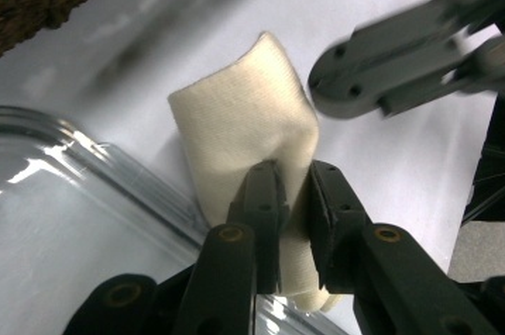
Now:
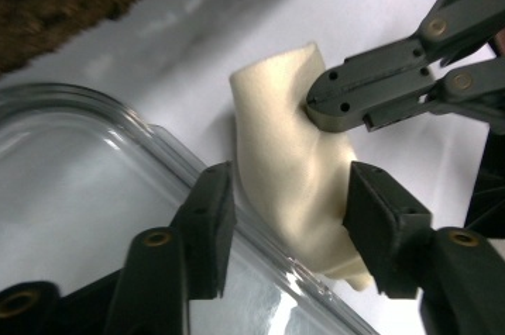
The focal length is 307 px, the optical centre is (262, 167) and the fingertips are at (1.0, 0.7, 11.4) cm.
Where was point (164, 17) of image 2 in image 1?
[115, 20]
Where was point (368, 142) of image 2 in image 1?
[364, 139]
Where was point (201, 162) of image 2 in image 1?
[158, 179]
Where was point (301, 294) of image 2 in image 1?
[282, 318]
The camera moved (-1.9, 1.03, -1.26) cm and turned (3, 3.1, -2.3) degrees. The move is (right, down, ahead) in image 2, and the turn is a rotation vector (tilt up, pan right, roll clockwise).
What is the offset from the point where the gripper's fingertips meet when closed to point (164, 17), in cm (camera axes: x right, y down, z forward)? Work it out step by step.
In image 1: (115, 20)
Lens distortion: small
Corrected for the turn = (115, 20) rotated by (-3, -3.1, 2.3) degrees = (104, 30)
Parallax in x = 104 - 164 = -60 px
Pixels from centre = 104 - 262 = -158 px
Depth = (focal length * move right - pixels from centre * move ahead) / parallax = (307 * (-1.9) - (-158) * (-1.26)) / (-60) = (-583.3 - 199.08) / (-60) = -782.38 / (-60) = 13.0 cm
Right of the camera = (x - centre x) * depth / focal length = (164 - 262) * 13.0 / 307 = -4.1 cm
Down from the camera = (y - centre y) * depth / focal length = (17 - 167) * 13.0 / 307 = -6.4 cm
From the fingertips = (right, down, depth) - fingertips = (-4.1, -6.4, 13.0) - (1.0, 0.7, 11.4) = (-5.1, -7.1, 1.6) cm
Would the fingertips close on that exact spot? no
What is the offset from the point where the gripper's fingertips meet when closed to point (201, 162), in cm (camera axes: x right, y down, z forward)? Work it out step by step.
In image 1: (158, 179)
Lens distortion: small
Corrected for the turn = (158, 179) rotated by (-3, -3.1, 2.3) degrees = (138, 191)
Parallax in x = 138 - 201 = -63 px
Pixels from centre = 138 - 262 = -124 px
Depth = (focal length * move right - pixels from centre * move ahead) / parallax = (307 * (-1.9) - (-124) * (-1.26)) / (-63) = (-583.3 - 156.24) / (-63) = -739.54 / (-63) = 11.7 cm
Right of the camera = (x - centre x) * depth / focal length = (201 - 262) * 11.7 / 307 = -2.3 cm
Down from the camera = (y - centre y) * depth / focal length = (162 - 167) * 11.7 / 307 = -0.2 cm
From the fingertips = (right, down, depth) - fingertips = (-2.3, -0.2, 11.7) - (1.0, 0.7, 11.4) = (-3.3, -0.9, 0.3) cm
Would the fingertips close on that exact spot? maybe
